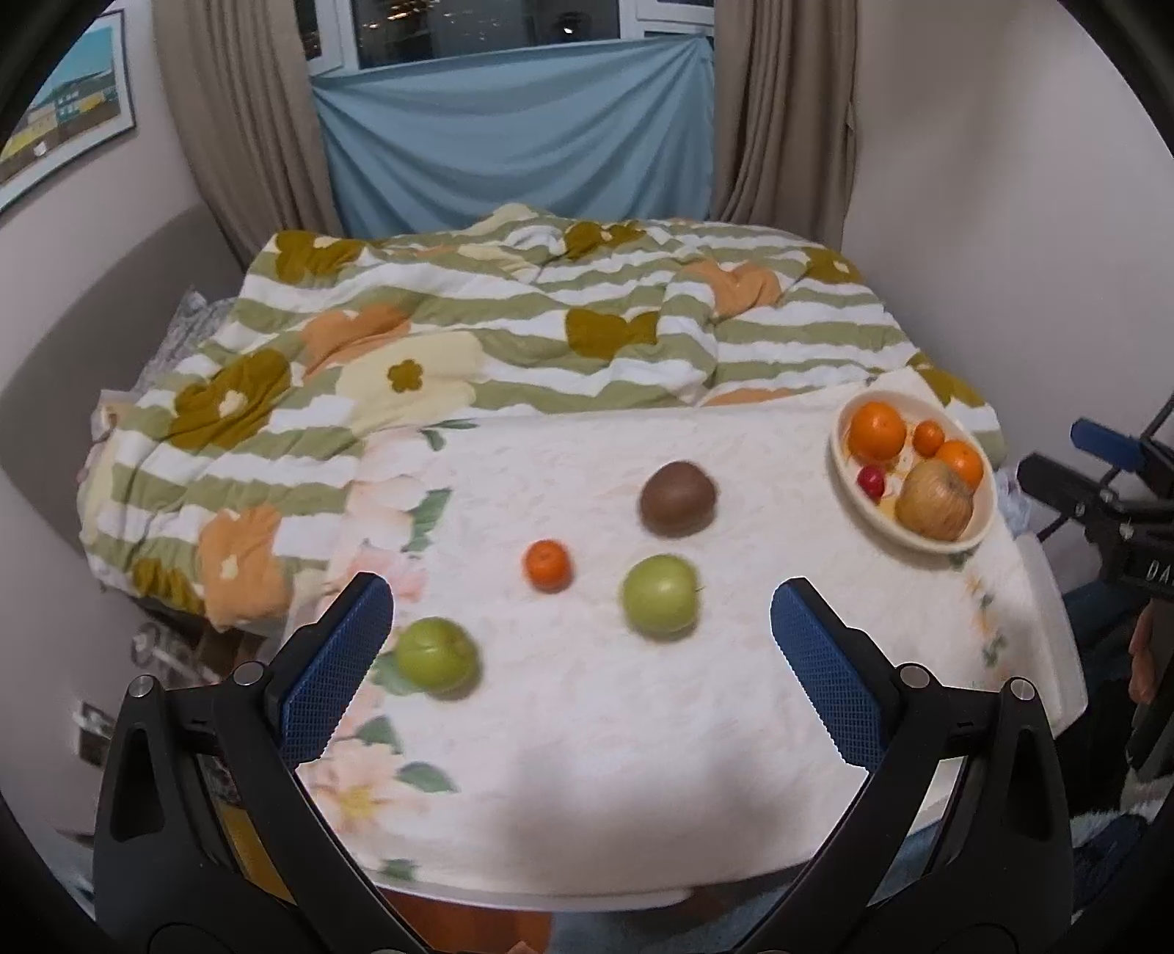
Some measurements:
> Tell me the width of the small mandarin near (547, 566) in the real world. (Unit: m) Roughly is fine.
Best guess: 0.04 m.
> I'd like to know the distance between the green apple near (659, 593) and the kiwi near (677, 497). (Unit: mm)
roughly 84 mm
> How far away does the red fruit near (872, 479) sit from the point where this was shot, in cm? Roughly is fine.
Roughly 33 cm from the viewpoint.
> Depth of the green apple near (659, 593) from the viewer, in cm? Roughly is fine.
Somewhere near 27 cm.
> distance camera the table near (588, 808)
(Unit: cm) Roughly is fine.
The table near (588, 808) sits about 22 cm away.
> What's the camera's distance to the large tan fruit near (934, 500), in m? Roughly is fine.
I'd estimate 0.28 m.
